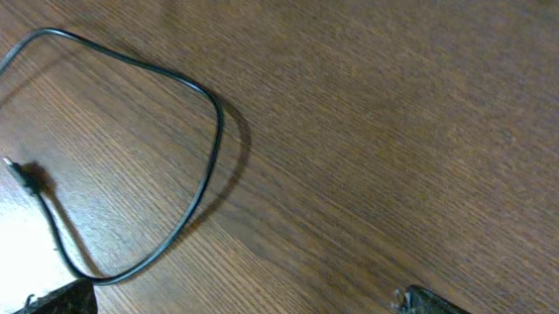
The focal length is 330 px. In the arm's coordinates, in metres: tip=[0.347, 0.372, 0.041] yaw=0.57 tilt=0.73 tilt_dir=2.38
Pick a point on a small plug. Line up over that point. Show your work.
Small plug: at (24, 178)
Spot straight below the gripper: (274, 290)
Gap right in the picture: about -0.137 m
Gap up in the picture: about 0.056 m
Picture right, in the arm's axes = (cos(yaw), sin(yaw)) = (cos(0.57), sin(0.57)) = (0.842, 0.540)
Picture up, in the arm's axes = (-sin(yaw), cos(yaw)) = (-0.540, 0.842)
Move = gap right * picture right + gap up * picture up = -0.137 * (0.842, 0.540) + 0.056 * (-0.540, 0.842) = (-0.146, -0.027) m
New position = tip + move = (0.347, 0.372) + (-0.146, -0.027) = (0.201, 0.345) m
Distance to move = sqrt((-0.146)^2 + (-0.027)^2) = 0.148 m
Lined up before moving (within 0.02 m)? 0.148 >= 0.02, so no
